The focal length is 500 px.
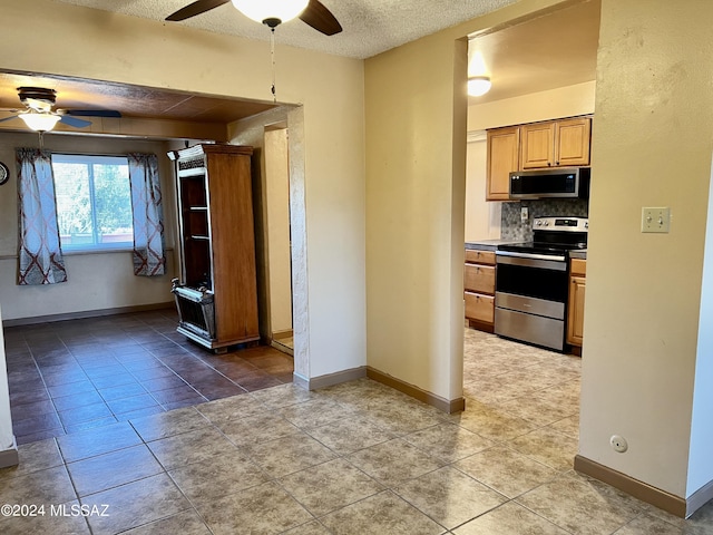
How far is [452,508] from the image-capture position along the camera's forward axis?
224cm

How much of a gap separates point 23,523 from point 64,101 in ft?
12.1

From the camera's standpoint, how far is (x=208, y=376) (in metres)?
4.12

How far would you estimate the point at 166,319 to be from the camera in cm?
632

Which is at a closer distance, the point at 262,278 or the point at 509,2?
the point at 509,2

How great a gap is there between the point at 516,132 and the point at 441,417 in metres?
3.19

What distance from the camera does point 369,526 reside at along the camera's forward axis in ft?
6.96

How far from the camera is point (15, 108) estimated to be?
16.1 ft

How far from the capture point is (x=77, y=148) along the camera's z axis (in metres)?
6.27

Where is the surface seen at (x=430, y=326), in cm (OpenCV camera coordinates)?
(50, 39, 337)

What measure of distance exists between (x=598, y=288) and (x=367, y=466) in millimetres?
1462

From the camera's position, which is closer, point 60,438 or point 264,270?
point 60,438

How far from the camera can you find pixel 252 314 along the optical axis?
497 centimetres

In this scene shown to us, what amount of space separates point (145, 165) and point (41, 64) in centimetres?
426

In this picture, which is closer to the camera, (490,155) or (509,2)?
(509,2)

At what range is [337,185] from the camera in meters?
3.71

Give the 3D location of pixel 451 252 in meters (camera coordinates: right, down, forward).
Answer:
(0.60, -0.10, 3.18)

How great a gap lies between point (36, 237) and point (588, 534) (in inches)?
248

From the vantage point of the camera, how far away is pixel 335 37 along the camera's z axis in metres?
3.21

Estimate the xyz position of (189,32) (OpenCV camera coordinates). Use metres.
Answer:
(-0.99, -1.40, 2.99)

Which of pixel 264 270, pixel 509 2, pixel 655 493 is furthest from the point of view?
pixel 264 270

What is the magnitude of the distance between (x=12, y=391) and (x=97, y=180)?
3.50 m

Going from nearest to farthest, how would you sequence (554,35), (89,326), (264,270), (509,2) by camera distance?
(509,2)
(554,35)
(264,270)
(89,326)
